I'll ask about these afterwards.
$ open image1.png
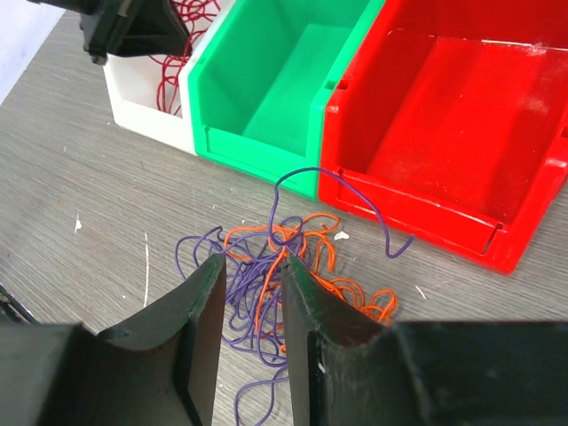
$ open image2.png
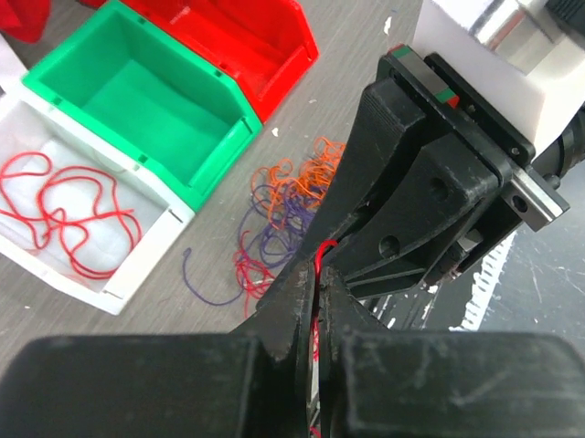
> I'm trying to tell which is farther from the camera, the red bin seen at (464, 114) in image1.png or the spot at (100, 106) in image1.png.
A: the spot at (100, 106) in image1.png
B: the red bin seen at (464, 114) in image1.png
A: the spot at (100, 106) in image1.png
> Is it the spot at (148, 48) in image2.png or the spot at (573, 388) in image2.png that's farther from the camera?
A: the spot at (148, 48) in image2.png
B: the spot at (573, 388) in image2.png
A: the spot at (148, 48) in image2.png
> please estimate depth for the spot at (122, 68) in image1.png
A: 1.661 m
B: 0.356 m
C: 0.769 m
B: 0.356 m
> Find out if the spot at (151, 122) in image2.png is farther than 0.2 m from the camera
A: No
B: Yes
B: Yes
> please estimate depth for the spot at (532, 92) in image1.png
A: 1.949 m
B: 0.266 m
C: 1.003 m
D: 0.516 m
B: 0.266 m
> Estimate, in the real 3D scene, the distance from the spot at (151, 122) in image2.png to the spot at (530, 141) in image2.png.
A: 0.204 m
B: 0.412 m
B: 0.412 m
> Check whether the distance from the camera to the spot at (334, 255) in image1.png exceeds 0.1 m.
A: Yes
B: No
A: Yes
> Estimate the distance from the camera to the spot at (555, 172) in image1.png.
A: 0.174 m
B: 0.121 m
A: 0.174 m
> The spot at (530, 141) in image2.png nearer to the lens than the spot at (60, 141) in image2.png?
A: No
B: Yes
B: Yes
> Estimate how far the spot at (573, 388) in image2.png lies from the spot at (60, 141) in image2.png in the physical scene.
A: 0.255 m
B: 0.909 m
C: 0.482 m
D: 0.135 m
C: 0.482 m
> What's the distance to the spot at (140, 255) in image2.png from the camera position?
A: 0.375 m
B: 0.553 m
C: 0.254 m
A: 0.375 m
